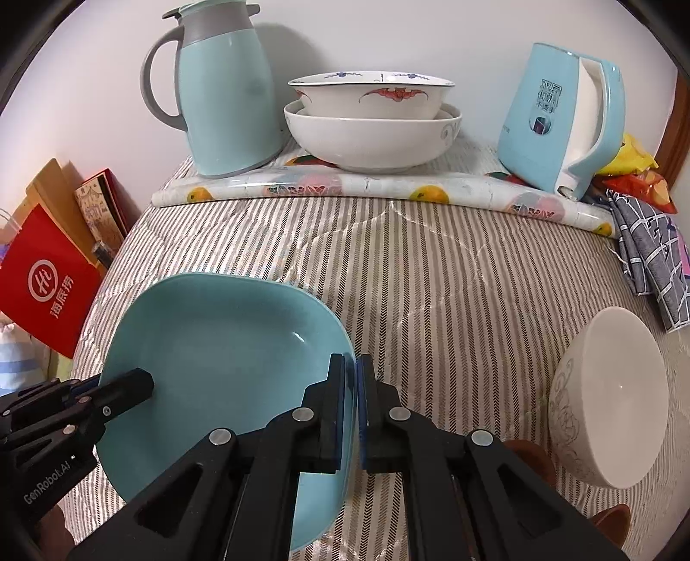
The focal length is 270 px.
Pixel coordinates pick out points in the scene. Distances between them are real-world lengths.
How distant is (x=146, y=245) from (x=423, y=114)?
1.064ft

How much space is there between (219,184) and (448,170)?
10.40 inches

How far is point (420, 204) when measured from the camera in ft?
0.797

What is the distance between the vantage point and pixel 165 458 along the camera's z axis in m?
0.106

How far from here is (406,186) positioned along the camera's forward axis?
0.229m

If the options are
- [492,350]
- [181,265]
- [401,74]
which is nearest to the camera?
[492,350]

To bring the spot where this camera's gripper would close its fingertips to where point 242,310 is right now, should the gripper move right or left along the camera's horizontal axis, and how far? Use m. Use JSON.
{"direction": "left", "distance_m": 0.069}

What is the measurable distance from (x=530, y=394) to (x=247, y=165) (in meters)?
0.364

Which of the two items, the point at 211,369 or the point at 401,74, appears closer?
the point at 211,369

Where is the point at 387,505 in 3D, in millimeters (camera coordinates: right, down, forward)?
(21, 122, 117)

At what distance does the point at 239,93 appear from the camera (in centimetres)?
20.9

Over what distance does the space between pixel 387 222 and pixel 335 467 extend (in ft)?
0.673

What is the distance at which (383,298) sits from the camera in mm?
190

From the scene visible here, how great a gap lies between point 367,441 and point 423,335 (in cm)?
11.3

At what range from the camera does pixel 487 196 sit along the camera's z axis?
0.222 metres

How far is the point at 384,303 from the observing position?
18.8 centimetres

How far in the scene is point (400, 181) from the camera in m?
0.229

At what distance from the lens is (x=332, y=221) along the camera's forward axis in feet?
0.770

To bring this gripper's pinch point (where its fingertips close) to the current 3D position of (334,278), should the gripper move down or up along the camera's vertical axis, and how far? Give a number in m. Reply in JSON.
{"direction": "up", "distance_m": 0.049}

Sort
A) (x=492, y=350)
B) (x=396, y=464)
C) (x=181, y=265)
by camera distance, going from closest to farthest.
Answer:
1. (x=396, y=464)
2. (x=492, y=350)
3. (x=181, y=265)

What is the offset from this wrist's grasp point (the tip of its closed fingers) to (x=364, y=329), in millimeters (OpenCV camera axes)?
(8, -13, 49)

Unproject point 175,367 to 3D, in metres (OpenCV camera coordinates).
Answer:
(-0.109, 0.046, 0.136)

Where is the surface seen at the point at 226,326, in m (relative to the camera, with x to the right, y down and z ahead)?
(-0.079, 0.020, 0.156)

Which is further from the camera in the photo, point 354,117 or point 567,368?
point 354,117

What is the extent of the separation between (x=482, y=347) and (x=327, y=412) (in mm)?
132

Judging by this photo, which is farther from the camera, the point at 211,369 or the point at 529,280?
the point at 529,280

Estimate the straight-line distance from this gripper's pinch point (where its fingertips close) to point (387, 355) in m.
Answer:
0.045
